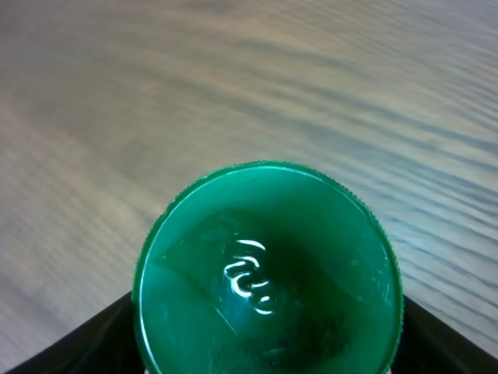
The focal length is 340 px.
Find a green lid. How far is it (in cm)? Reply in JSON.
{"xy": [268, 289], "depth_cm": 8.0}
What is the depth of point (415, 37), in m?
0.180
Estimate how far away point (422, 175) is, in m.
0.164
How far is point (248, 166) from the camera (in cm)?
8.4
